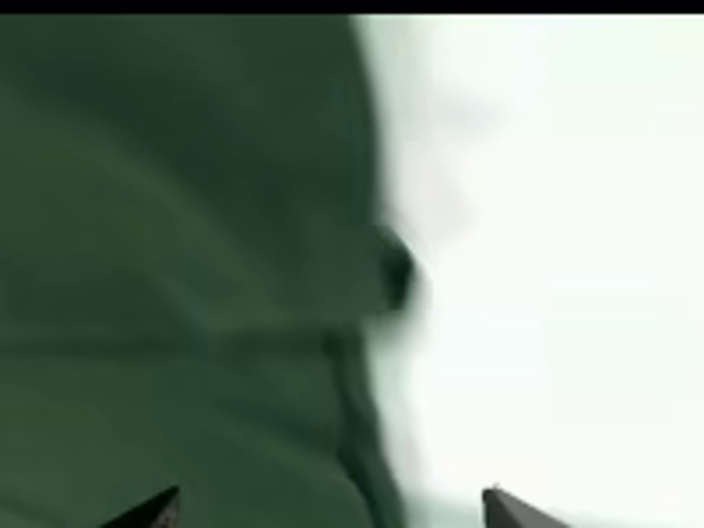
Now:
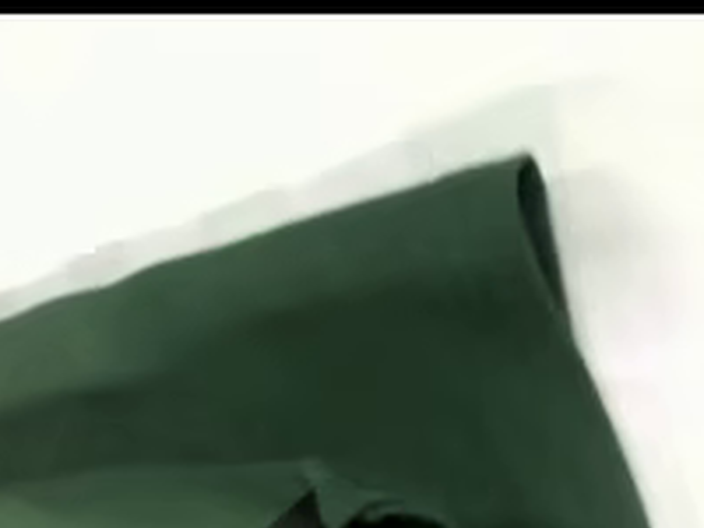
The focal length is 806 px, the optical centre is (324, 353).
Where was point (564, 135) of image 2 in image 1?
out of view
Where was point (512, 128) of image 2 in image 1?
out of view
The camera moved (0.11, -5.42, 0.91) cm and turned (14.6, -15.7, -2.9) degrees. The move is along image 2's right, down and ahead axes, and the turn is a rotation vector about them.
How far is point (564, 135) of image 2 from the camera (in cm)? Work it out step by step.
Match in image 1: out of view, so can't triangulate
Estimated depth ≈ 18.0 cm
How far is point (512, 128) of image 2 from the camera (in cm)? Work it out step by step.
Match in image 1: out of view, so can't triangulate
Estimated depth ≈ 18.7 cm
